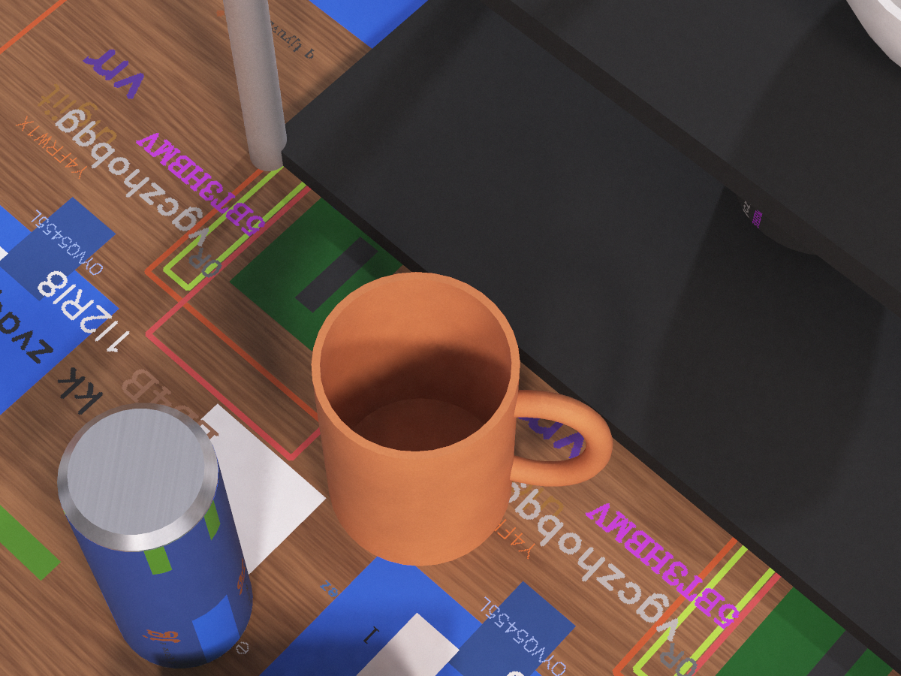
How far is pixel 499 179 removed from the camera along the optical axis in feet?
2.751

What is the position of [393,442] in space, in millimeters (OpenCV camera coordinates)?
(-23, 42, 792)

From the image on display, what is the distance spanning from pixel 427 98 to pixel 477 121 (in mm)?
25

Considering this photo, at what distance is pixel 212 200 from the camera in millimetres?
848

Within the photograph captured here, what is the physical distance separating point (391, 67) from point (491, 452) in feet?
0.758

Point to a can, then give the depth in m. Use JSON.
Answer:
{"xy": [158, 532], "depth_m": 0.636}

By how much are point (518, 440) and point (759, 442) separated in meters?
0.096

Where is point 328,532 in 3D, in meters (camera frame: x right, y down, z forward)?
(-0.048, 0.077, 0.778)

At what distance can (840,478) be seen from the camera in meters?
0.776

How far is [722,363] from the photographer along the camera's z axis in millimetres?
799

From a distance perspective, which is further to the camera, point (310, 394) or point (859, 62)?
point (310, 394)

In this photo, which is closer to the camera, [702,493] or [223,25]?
[702,493]

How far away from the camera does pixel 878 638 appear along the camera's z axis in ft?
2.448

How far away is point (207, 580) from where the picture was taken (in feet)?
2.244

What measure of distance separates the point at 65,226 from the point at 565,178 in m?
0.215

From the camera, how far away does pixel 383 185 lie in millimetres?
837

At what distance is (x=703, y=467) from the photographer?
0.778 m

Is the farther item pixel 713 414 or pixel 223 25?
pixel 223 25
